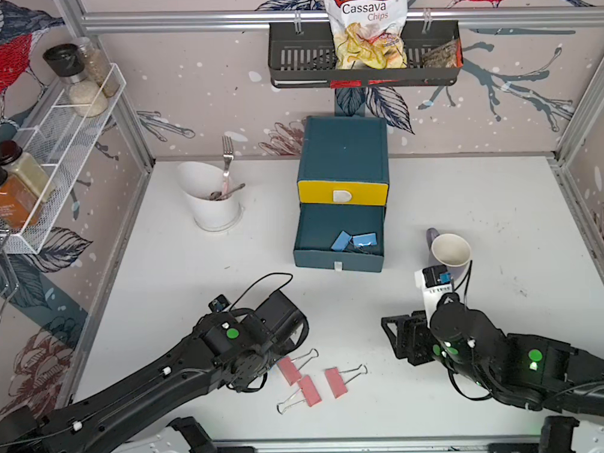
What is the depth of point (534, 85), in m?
1.13
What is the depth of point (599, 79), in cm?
106.7
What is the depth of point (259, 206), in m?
1.12
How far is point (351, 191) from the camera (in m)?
0.89
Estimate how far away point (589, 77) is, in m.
1.09
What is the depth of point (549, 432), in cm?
67.2
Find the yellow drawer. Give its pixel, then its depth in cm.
(315, 192), 90.1 cm
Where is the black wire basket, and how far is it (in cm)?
(433, 62), 91.3 cm
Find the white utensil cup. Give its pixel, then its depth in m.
(222, 211), 1.026 m
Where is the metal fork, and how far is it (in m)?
(229, 145), 1.043 m
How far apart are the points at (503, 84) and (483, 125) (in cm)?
13.2
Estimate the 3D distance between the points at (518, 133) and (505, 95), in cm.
13.6
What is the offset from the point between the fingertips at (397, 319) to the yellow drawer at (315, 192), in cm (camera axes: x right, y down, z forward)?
-14.9, -22.1, 14.2
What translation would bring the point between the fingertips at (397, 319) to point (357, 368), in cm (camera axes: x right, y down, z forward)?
-6.5, 12.5, 9.9
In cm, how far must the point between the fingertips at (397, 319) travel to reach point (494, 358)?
22.8
